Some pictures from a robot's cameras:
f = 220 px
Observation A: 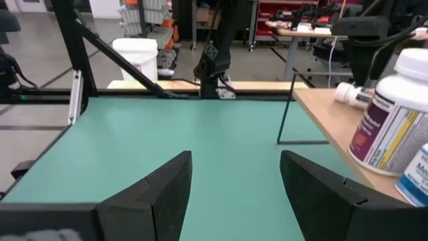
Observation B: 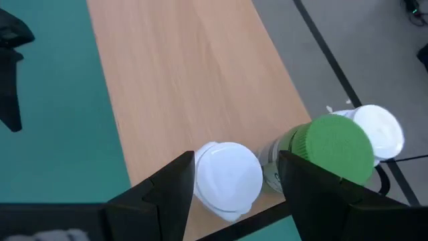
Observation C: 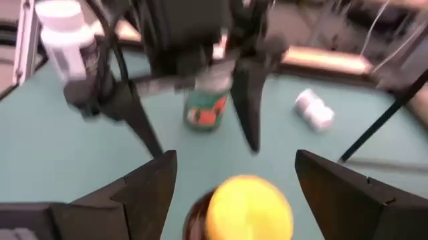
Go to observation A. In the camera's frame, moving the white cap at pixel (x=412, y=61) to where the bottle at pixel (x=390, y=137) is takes 0.002 metres to the left, 0.072 metres down and 0.022 metres forward.
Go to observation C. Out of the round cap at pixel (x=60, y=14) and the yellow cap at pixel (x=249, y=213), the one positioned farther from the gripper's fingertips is the round cap.
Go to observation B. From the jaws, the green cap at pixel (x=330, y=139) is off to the right as seen in the photo.
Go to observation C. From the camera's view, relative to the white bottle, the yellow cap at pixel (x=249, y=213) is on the right.
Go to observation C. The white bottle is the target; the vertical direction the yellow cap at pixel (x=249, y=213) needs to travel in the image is up.
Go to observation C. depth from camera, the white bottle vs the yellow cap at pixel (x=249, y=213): farther
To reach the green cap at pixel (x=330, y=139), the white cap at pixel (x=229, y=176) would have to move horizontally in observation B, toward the right.
